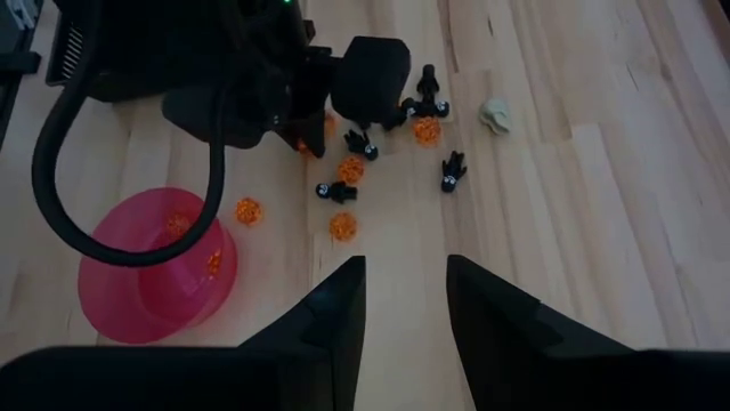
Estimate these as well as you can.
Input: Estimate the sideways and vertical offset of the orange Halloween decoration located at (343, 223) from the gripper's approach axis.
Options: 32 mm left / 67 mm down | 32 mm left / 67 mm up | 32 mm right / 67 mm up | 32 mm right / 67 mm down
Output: 32 mm left / 67 mm down
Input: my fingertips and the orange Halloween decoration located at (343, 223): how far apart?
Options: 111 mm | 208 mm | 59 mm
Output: 208 mm
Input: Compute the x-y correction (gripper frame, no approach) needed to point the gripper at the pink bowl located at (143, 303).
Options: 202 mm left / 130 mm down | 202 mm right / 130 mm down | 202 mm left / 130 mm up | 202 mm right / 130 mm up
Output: 202 mm left / 130 mm down
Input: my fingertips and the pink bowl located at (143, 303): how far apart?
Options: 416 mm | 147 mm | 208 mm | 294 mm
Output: 294 mm
